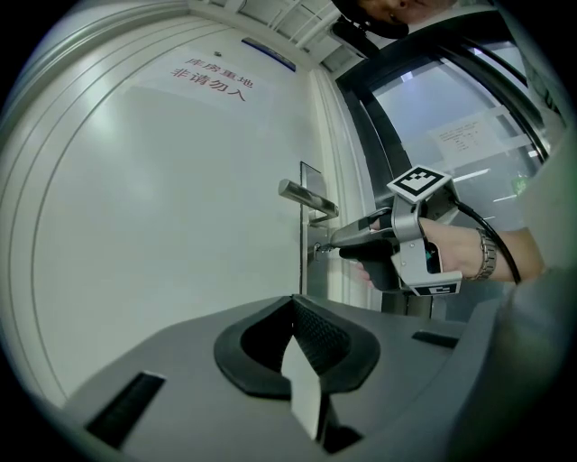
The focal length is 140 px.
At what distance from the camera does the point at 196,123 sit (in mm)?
162

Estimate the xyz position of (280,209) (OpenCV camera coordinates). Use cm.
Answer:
(-1.6, -3.6, 23.8)

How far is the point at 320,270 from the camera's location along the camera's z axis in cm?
26.2

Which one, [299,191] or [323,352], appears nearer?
[323,352]

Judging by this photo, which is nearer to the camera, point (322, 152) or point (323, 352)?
point (323, 352)

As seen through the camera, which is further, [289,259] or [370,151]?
[370,151]

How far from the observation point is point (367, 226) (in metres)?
0.171

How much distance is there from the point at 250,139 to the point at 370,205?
42.6 centimetres

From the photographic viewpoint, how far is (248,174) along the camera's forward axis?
0.209 metres

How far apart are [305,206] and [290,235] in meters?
0.070

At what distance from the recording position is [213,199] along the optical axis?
17.0 centimetres

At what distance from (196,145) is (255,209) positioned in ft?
0.450

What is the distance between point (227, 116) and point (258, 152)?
9.4cm

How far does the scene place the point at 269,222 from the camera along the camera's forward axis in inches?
8.63

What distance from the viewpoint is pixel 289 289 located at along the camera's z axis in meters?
0.220

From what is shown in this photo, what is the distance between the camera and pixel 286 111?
0.994 ft

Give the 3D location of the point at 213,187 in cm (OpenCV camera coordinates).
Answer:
(-10.8, -6.0, 17.2)

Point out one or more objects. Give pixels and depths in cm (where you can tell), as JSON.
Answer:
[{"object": "printed notice", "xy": [210, 79]}, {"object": "dark-framed glass panel", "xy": [451, 117]}, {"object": "key", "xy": [320, 246], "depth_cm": 27.0}, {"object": "white door", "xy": [163, 207], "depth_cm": 13.0}, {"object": "handle", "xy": [306, 196], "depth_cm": 18.8}]
